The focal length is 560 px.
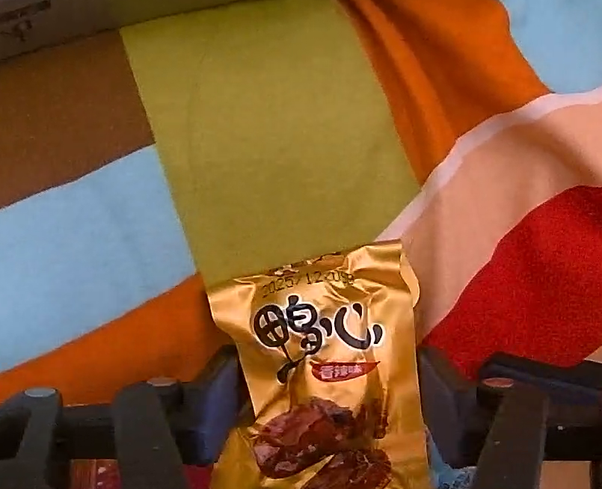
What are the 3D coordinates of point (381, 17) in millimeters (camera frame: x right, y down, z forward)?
(28, -80, 186)

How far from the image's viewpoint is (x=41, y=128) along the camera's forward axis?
14.8cm

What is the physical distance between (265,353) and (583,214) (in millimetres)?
125

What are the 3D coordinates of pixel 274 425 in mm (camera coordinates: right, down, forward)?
(-7, 46, 139)

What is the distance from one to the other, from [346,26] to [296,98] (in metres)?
0.035

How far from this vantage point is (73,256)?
145 millimetres

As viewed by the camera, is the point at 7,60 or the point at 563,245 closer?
the point at 7,60

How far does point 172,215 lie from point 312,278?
0.044 metres

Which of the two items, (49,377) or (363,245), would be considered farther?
(363,245)

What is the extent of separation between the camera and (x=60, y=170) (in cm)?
14.8

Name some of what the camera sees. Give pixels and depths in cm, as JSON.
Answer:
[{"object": "grey cardboard tray", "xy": [25, 31], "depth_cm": 13.8}, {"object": "gold snack packet", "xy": [324, 383], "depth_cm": 14.1}]

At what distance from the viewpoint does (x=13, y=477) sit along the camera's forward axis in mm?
65

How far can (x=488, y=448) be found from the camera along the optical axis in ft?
0.249

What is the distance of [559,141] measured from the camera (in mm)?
180

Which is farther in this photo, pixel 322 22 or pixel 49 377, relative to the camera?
pixel 322 22

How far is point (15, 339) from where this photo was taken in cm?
13.6

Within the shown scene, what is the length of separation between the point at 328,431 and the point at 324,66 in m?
0.114

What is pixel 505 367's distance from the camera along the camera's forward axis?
0.516ft
